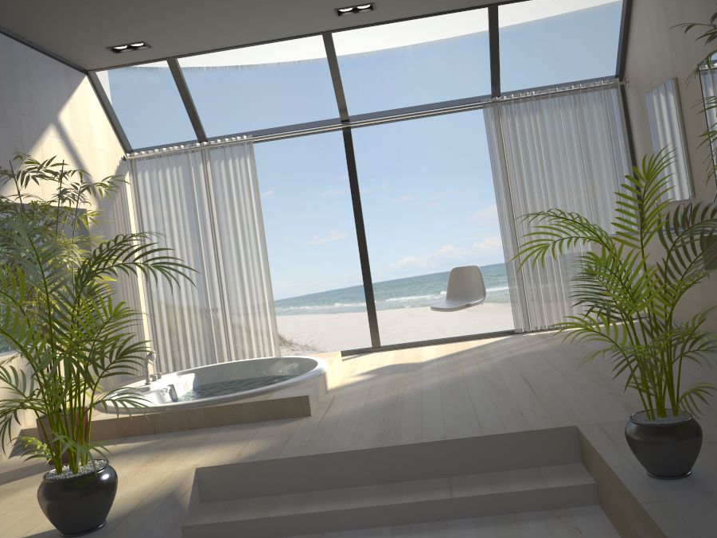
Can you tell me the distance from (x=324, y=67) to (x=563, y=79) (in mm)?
5540

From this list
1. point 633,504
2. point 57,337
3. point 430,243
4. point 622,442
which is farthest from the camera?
point 430,243

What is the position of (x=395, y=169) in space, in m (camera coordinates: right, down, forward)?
(0.89, -2.35, 16.56)

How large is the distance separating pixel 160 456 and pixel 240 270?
9.00ft

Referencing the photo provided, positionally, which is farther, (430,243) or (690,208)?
(430,243)

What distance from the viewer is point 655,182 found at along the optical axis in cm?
573

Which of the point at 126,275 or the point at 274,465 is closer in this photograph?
the point at 274,465

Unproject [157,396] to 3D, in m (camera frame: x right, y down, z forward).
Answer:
(-1.45, 0.92, 5.16)

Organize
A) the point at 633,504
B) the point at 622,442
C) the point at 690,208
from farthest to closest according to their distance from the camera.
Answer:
the point at 690,208, the point at 622,442, the point at 633,504

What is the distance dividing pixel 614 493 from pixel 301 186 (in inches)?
560

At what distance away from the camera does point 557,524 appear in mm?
2940

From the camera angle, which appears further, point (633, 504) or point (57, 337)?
point (57, 337)

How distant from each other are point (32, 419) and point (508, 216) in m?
4.03

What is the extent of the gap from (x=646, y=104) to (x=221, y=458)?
423cm

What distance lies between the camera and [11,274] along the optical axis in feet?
8.86

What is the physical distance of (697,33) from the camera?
14.6 ft

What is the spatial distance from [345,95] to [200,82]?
3.37m

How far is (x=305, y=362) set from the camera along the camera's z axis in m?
5.55

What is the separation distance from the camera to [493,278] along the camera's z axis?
16374mm

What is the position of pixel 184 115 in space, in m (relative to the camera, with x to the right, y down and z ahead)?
(-3.93, -3.47, 15.68)

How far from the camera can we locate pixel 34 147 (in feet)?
16.2

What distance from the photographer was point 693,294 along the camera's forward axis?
4.93 meters
